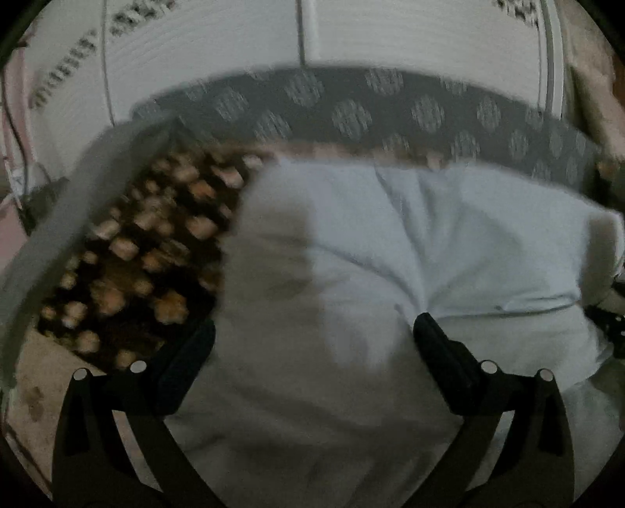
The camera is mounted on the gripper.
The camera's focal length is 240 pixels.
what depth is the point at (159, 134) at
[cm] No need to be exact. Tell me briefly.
Estimated at 43 centimeters.
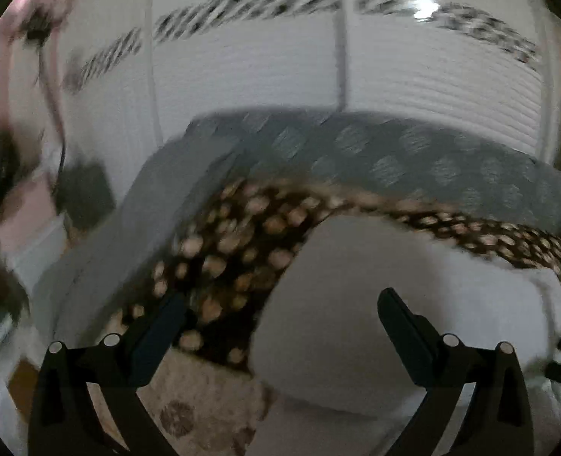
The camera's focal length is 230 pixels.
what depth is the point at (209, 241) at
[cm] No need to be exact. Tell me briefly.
Estimated at 44 centimeters.
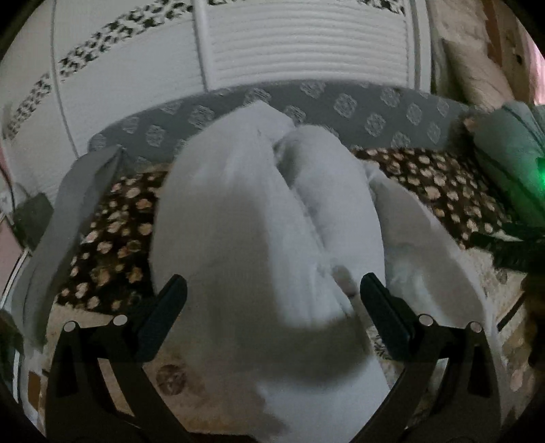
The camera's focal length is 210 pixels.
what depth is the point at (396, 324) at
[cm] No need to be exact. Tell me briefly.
Estimated at 7 centimeters.
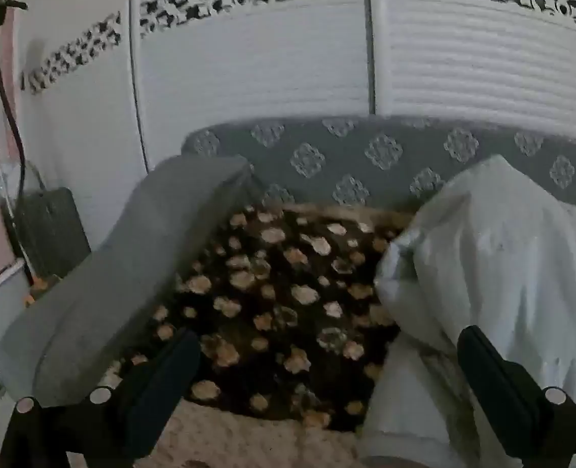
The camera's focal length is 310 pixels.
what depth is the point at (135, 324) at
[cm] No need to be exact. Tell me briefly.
Estimated at 39 centimeters.
